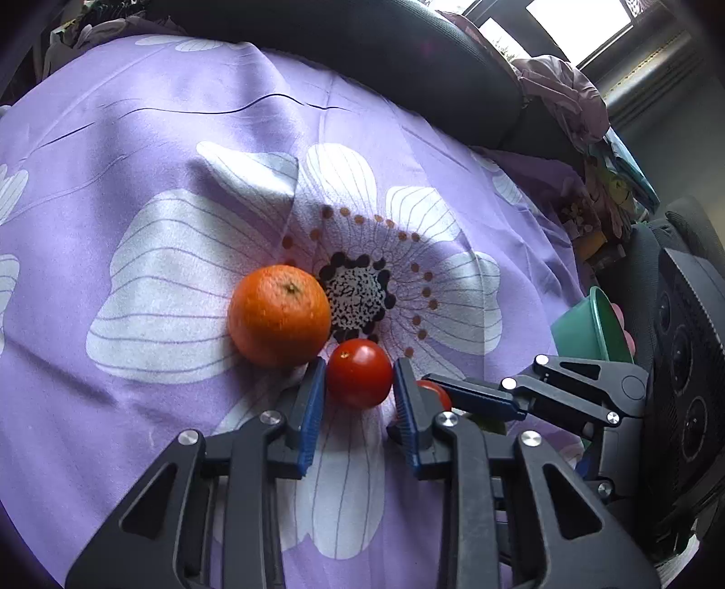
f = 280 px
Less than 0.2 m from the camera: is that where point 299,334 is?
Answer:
yes
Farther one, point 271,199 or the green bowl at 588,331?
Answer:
the green bowl at 588,331
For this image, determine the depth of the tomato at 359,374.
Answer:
0.106 m
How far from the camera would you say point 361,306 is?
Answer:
0.141 m
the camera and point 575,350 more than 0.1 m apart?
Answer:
yes
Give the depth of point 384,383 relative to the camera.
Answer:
0.110 m
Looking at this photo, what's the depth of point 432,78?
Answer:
0.352 m
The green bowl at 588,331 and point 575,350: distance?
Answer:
0.020 m
